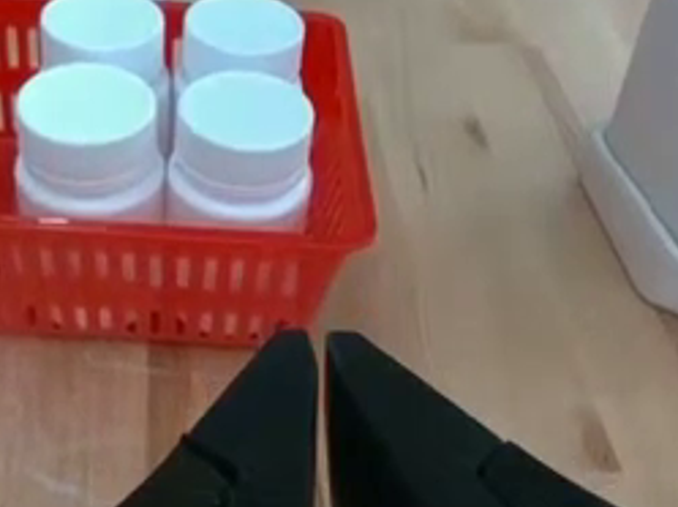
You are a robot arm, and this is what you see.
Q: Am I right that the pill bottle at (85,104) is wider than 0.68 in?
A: Yes.
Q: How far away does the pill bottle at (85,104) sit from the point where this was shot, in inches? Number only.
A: 8.9
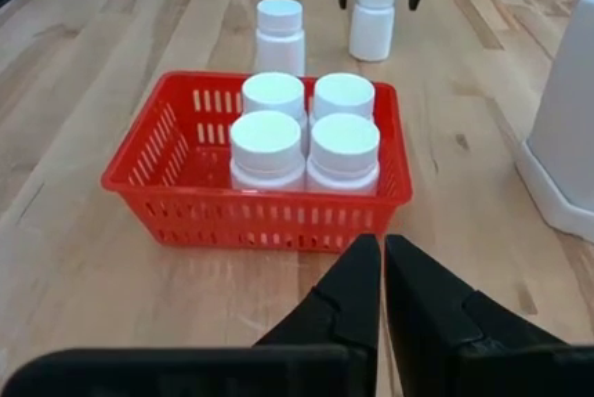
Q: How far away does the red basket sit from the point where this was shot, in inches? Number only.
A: 11.0
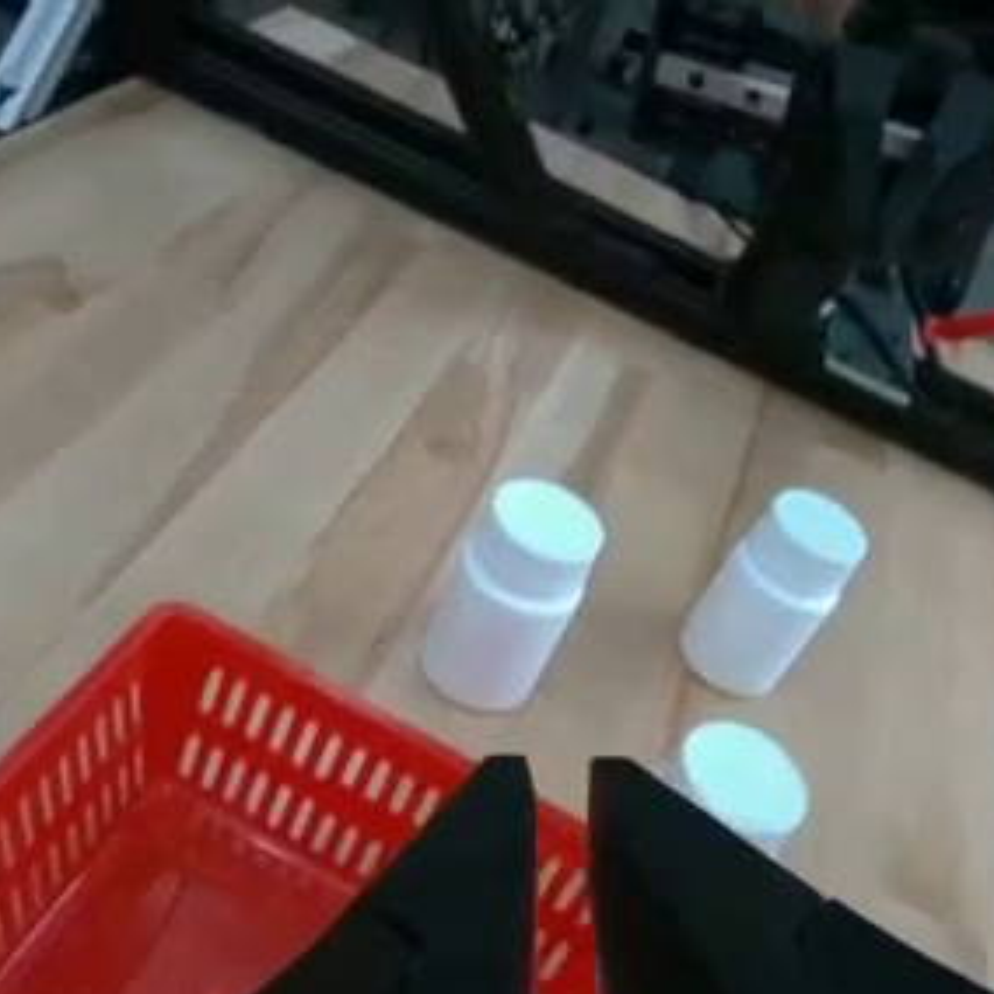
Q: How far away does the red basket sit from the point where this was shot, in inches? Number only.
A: 11.7
